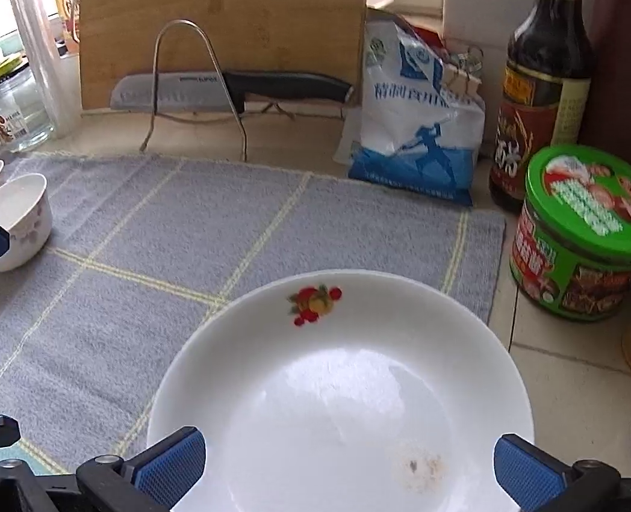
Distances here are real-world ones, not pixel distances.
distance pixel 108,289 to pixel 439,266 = 25.8 centimetres
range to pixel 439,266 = 31.5 centimetres
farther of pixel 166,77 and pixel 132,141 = pixel 132,141
